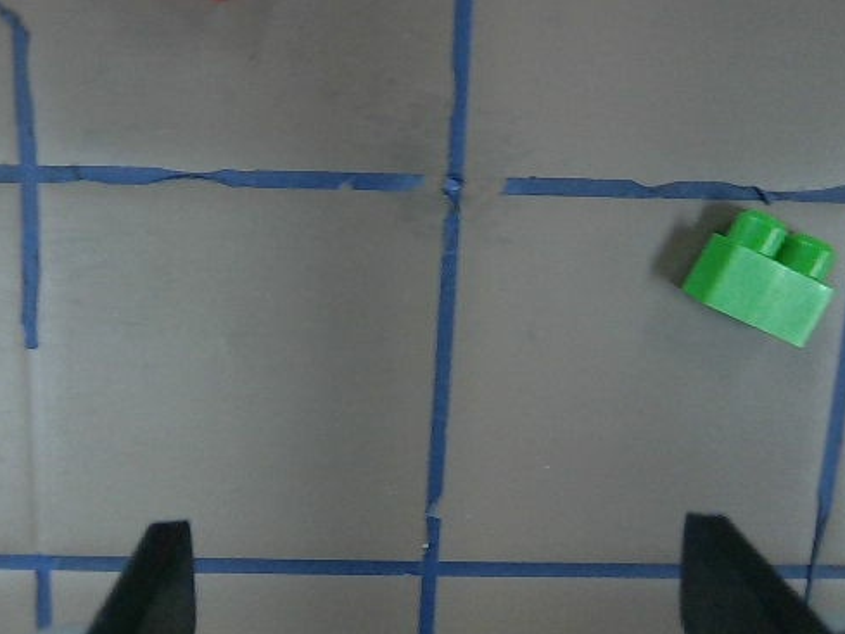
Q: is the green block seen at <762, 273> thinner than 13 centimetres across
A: Yes
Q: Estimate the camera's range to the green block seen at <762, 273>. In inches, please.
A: I'd say 17.0 inches.
